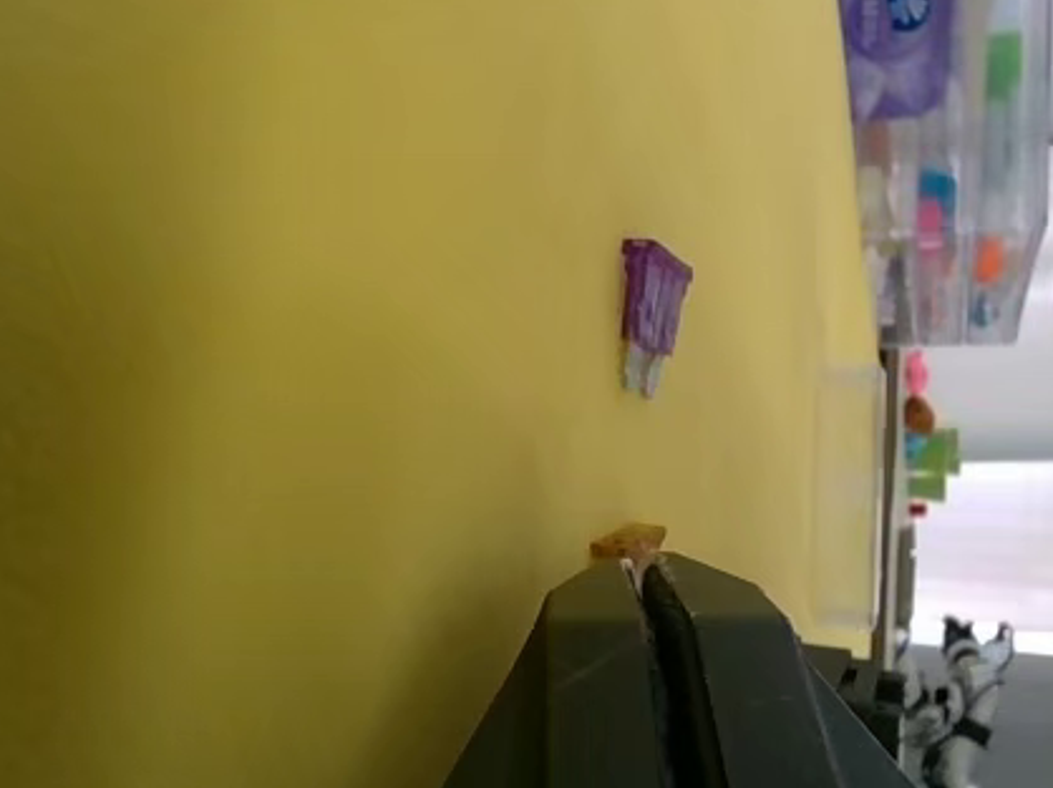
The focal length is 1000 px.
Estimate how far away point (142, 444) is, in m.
0.06
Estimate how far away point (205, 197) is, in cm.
6.5
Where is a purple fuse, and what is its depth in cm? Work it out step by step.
Position in the image: (651, 308)
Edges: (653, 394), (658, 243)
Size in the image = √((658 − 653)² + (394 − 243)²) = 151 px
Actual size ≈ 2.2 cm
Depth = focal length × actual size / size in the image = 1000 × 2.2 / 151 = 14.6 cm
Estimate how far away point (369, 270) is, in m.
0.08
